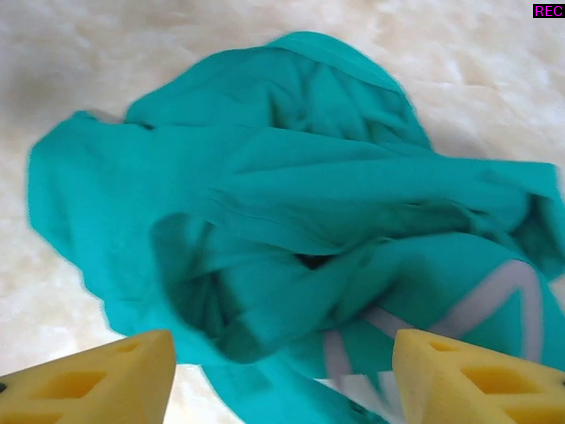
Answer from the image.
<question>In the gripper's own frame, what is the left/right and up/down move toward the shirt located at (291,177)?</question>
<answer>right 0.5 centimetres, then up 0.1 centimetres</answer>
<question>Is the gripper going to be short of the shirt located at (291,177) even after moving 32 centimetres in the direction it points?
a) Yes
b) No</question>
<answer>b) No</answer>
